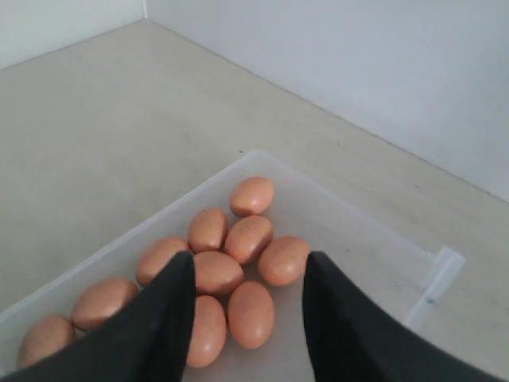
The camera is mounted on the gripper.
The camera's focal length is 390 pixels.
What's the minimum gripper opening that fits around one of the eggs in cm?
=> 3.9 centimeters
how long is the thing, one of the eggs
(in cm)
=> 5.5 centimeters
